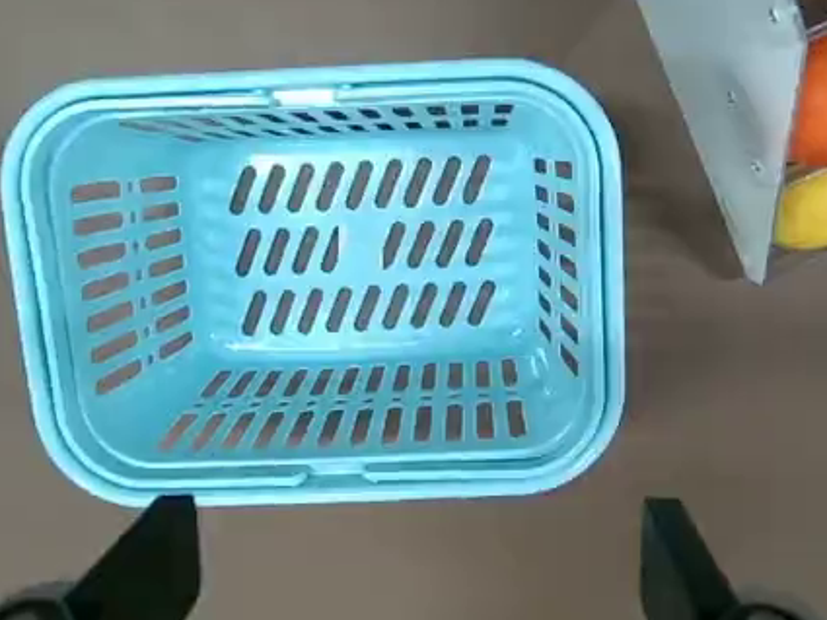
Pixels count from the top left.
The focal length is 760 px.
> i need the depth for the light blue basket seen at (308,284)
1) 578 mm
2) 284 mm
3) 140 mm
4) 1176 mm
1
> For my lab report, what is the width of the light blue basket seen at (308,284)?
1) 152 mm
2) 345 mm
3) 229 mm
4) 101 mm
3
